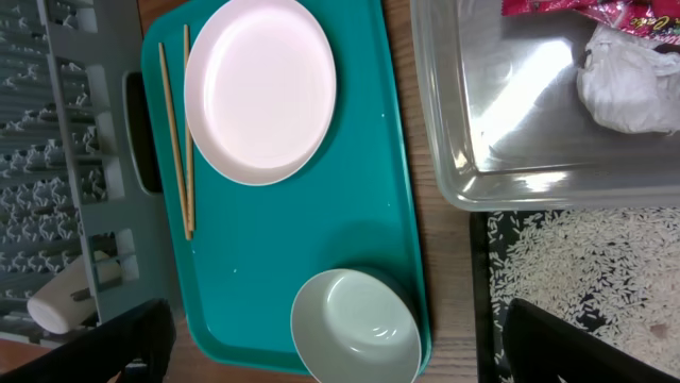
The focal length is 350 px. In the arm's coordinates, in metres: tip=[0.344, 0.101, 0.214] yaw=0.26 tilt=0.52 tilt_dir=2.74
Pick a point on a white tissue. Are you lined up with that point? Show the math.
White tissue: at (629, 76)
Going straight down, the gripper lands at: (443, 203)
Gap right in the image ≈ 0.109 m
Gap up in the image ≈ 0.090 m
Image right, in the arm's axes = (cos(yaw), sin(yaw)) = (cos(0.26), sin(0.26)) = (0.966, 0.257)
Image up, in the arm's axes = (-sin(yaw), cos(yaw)) = (-0.257, 0.966)
Move = gap right * image right + gap up * image up = 0.109 * (0.966, 0.257) + 0.090 * (-0.257, 0.966) = (0.082, 0.115) m
Goal = tip + move = (0.344, 0.101) + (0.082, 0.115) = (0.426, 0.216) m
Distance to move = sqrt(0.082^2 + 0.115^2) = 0.141 m
Lined up (within 0.02 m)? 0.141 >= 0.02, so no
